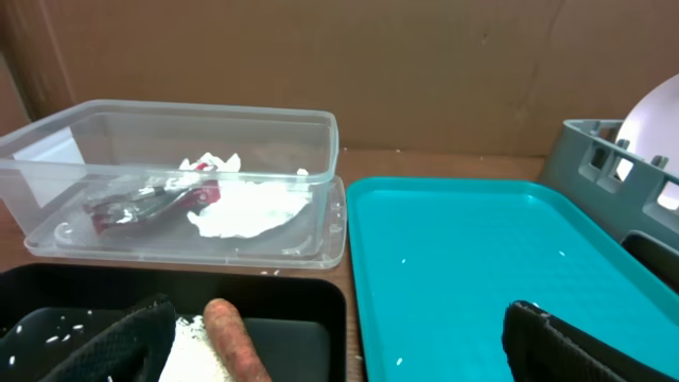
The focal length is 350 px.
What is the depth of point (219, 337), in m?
0.245
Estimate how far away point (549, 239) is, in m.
0.406
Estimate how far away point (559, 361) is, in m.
0.073
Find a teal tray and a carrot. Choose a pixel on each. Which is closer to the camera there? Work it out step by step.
Teal tray: pixel (468, 245), depth ~ 38.7 cm
Carrot: pixel (225, 327), depth ~ 24.9 cm
Depths: 24.9 < 38.7
Answer: carrot
